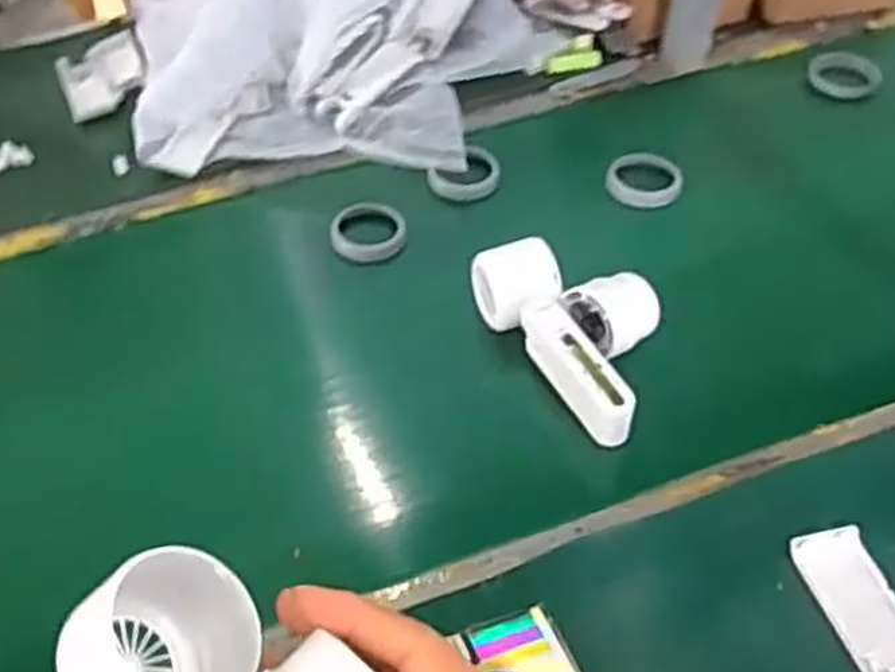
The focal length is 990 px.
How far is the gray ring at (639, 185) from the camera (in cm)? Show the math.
Endpoints: (604, 181), (683, 181)
Real size ≈ 6.5 cm
Size in the image = 683 - 604 = 79 px
Depth = focal length · real size / size in the image = 990 · 6.5 / 79 = 81.5 cm
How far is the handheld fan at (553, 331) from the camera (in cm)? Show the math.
Endpoints: (473, 259), (631, 431)
Real size ≈ 15.9 cm
Size in the image = √((631 - 473)² + (431 - 259)²) = 234 px
Depth = focal length · real size / size in the image = 990 · 15.9 / 234 = 67.3 cm
